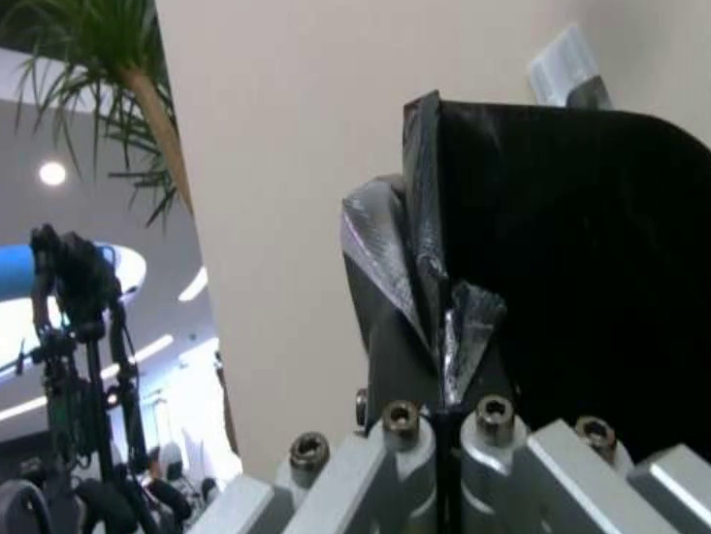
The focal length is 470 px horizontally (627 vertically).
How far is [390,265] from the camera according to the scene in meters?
0.132

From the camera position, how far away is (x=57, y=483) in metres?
0.930

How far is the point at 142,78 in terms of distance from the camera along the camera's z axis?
1.300 m

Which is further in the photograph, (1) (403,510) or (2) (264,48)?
(2) (264,48)

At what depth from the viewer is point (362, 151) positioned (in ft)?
1.631

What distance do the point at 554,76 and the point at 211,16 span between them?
23.21 inches

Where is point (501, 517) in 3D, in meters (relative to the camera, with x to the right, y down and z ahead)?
(0.028, 0.036, 0.090)

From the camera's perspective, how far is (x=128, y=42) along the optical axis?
127.8cm

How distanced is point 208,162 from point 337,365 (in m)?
0.389

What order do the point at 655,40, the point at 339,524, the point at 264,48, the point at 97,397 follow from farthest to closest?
the point at 97,397
the point at 264,48
the point at 655,40
the point at 339,524

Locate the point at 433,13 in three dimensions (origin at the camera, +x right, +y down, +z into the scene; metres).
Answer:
(0.071, -0.175, 0.423)

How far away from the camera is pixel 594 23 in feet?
1.021

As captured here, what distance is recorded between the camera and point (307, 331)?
555mm

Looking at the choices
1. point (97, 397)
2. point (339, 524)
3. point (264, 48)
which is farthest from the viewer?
point (97, 397)

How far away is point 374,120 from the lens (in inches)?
18.94

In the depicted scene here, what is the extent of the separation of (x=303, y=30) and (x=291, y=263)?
21.3 centimetres

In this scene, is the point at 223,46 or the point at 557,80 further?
the point at 223,46

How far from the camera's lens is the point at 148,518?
1056mm

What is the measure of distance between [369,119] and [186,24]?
0.483 m

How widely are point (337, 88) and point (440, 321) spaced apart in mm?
441

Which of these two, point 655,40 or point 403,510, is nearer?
point 403,510

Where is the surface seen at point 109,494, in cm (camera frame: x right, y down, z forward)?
(-49.8, 34.6, 99.4)

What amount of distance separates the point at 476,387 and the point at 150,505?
46.03 inches
